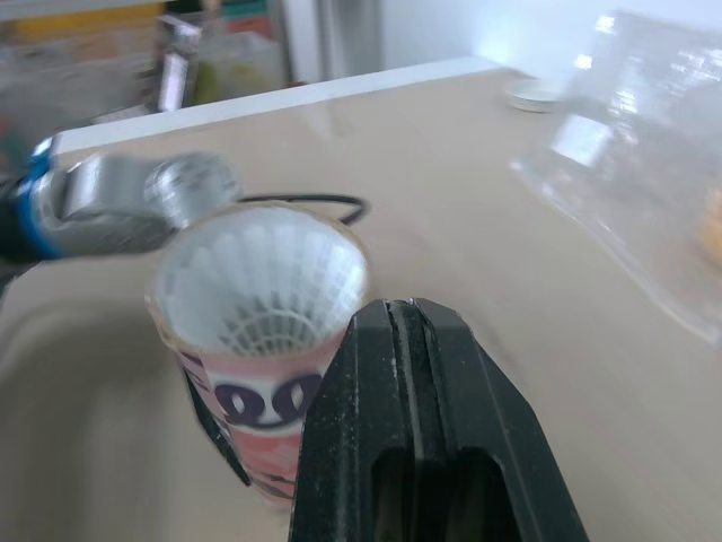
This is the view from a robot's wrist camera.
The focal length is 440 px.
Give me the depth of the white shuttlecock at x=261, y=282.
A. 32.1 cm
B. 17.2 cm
B
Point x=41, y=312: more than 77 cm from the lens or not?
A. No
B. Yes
A
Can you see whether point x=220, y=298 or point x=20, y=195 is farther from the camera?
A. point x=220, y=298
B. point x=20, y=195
B
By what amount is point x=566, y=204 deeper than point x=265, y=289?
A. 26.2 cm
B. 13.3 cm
A
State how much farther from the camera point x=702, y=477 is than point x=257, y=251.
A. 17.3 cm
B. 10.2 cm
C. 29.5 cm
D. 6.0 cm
D
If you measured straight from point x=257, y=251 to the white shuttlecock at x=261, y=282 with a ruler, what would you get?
1.3 cm
